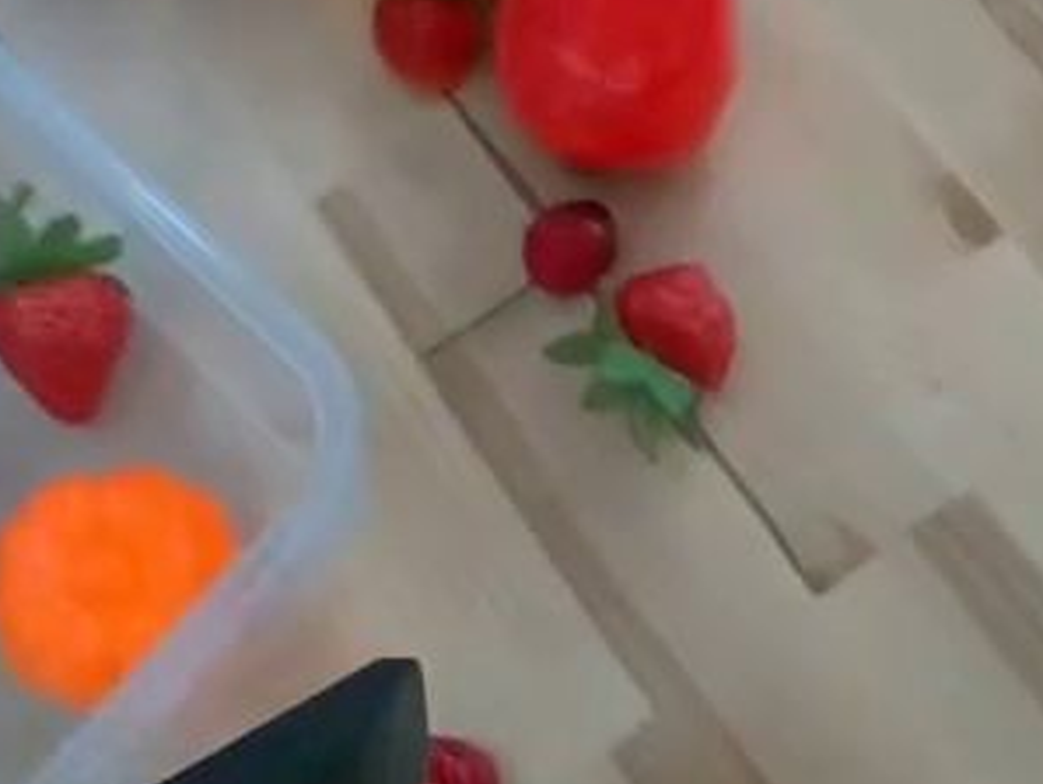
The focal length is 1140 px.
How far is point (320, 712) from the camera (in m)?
0.092
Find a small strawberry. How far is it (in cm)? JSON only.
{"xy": [428, 26], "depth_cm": 27.7}
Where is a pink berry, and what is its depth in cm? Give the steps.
Pixel: (575, 232)
Edges: (523, 248), (617, 248)
Size in pixels = 617 − 523 = 94 px
Physical size ≈ 2.2 cm
Depth = focal length × physical size / size in pixels = 1140 × 2.2 / 94 = 26.7 cm
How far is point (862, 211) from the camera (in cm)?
27.4
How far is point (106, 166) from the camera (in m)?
0.296
